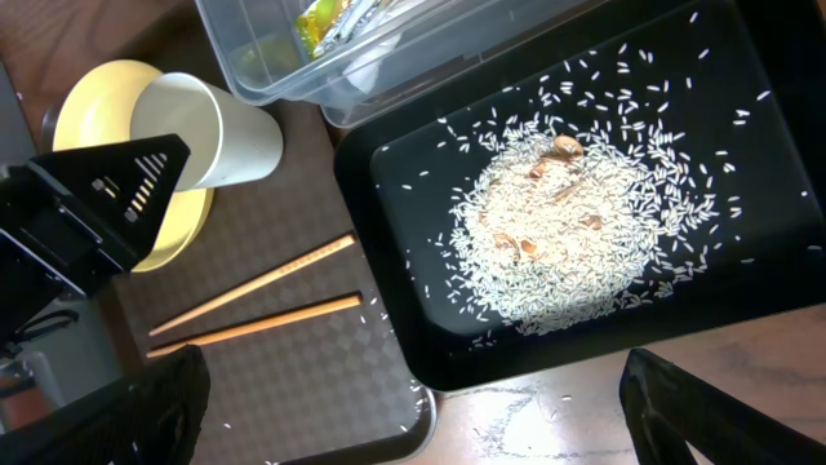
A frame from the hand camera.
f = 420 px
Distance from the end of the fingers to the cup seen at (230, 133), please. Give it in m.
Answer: 0.226 m.
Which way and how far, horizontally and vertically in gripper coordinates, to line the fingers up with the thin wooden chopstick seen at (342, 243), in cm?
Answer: Move 5.4 cm left and 7.5 cm down.
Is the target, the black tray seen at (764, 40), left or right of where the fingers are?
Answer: Hmm, right.
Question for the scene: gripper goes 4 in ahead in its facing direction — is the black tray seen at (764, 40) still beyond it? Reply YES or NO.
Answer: YES
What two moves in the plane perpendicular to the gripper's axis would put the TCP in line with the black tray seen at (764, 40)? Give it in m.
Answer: The gripper should go 0.199 m right and 0.071 m up.
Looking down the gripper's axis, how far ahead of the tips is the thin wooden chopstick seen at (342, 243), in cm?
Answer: Approx. 22.3 cm.
